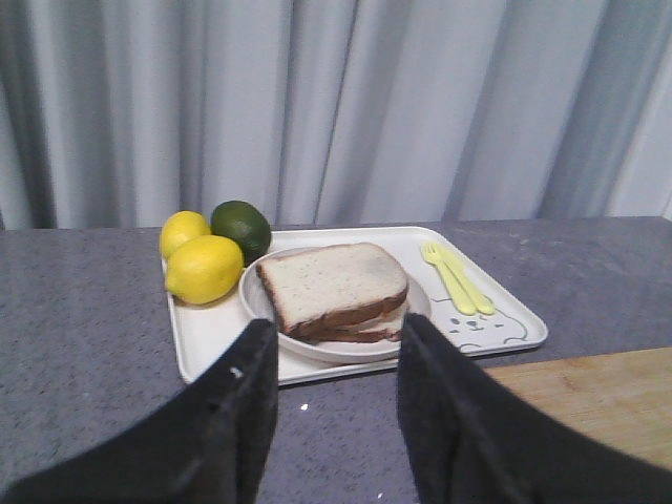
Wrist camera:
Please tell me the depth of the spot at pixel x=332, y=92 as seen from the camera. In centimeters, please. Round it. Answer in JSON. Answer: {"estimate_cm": 66}
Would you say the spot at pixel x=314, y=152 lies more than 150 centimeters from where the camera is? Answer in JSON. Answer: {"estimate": false}
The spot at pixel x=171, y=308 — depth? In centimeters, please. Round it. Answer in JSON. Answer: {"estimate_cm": 48}
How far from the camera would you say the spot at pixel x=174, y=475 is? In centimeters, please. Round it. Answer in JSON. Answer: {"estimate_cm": 6}
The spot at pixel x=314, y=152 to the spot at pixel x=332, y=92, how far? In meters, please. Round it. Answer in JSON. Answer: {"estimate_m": 0.08}
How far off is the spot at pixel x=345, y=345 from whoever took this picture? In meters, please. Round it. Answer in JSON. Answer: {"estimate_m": 0.48}
